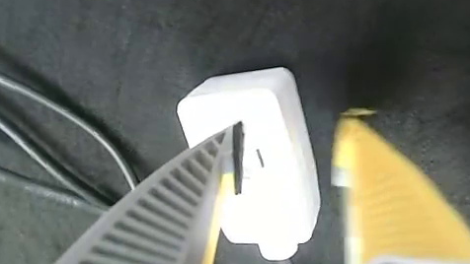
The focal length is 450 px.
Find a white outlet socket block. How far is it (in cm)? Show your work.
Location: (274, 215)
Endpoints: (230, 75), (277, 259)
Span in pixels = sqrt((277 - 230)**2 + (259 - 75)**2) = 190 px
True span ~ 5.5 cm
Distance = focal length * true span / span in pixels = 450 * 5.5 / 190 = 13.0 cm
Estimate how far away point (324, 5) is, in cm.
11.7
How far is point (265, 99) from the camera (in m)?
0.109
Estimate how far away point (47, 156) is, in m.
0.163
